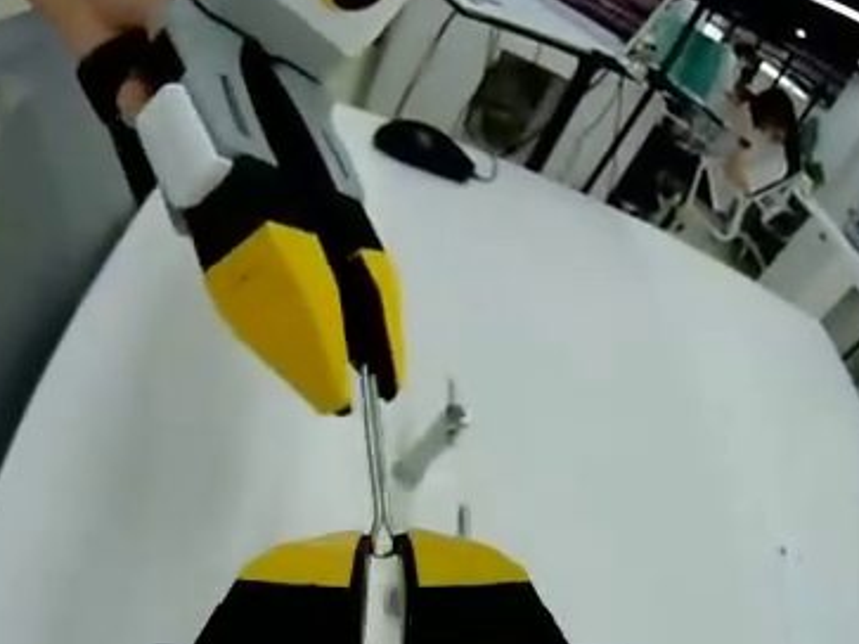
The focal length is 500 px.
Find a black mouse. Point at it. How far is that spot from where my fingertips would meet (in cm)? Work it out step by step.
Where the fingertips would meet: at (385, 542), depth ≈ 12.5 cm
Black mouse: at (405, 138), depth ≈ 49.0 cm
Ahead = object depth - fingertip depth = 49.0 - 12.5 = 36.5 cm
Right of the fingertips ≈ 3.1 cm
Down from the fingertips ≈ -23.9 cm
Total distance = sqrt(ahead^2 + right^2 + down^2) = sqrt(36.5^2 + 3.1^2 + (-23.9)^2) = 43.7 cm
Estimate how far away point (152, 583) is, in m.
0.182
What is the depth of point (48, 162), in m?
0.256
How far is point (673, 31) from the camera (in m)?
1.431
